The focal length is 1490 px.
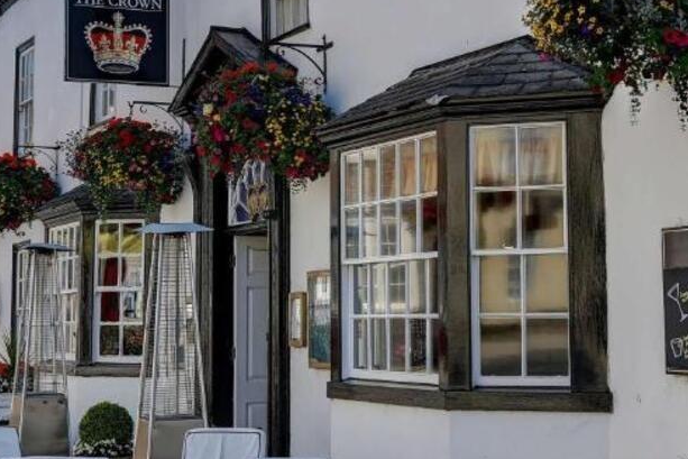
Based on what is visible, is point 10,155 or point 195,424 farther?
point 10,155

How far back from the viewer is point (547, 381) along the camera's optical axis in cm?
881

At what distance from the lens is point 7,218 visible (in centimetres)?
2011

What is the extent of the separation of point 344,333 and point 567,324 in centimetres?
218

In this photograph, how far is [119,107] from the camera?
1743 cm

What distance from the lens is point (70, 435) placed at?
16.8 metres

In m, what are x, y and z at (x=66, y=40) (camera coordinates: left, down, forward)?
(2.55, -1.74, 13.94)

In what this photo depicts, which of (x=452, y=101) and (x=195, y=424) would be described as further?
(x=195, y=424)

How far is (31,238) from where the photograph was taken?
21.4 m

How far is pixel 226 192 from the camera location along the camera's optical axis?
47.2 feet

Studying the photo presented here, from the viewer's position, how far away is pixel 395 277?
995cm

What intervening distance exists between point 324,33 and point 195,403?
389cm

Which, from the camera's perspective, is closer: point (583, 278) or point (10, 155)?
point (583, 278)

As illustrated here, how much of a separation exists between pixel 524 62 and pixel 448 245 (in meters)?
1.22

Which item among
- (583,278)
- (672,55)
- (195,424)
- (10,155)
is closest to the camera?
(672,55)

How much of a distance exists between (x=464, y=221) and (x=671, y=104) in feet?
5.30

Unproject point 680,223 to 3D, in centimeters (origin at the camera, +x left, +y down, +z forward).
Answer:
(-182, -3, 795)

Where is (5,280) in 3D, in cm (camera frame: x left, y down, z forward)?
(509, 75, 2301)

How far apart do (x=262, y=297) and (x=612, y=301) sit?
6219 millimetres

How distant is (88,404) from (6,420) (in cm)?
188

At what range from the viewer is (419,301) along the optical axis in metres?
9.63

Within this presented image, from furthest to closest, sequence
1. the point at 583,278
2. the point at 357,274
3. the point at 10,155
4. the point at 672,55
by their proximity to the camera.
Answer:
1. the point at 10,155
2. the point at 357,274
3. the point at 583,278
4. the point at 672,55

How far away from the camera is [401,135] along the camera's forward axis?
9663mm
